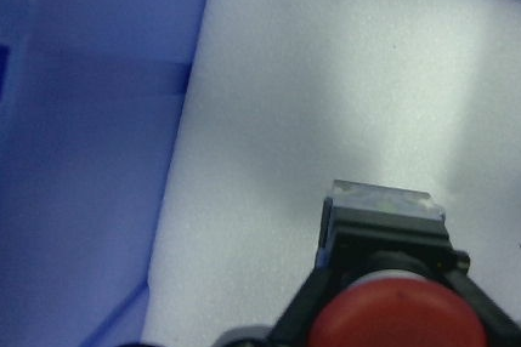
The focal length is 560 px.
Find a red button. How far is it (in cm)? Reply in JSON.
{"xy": [390, 329], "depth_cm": 11.4}
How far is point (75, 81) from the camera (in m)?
0.123
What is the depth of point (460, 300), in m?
0.121
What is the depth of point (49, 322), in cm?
13.5
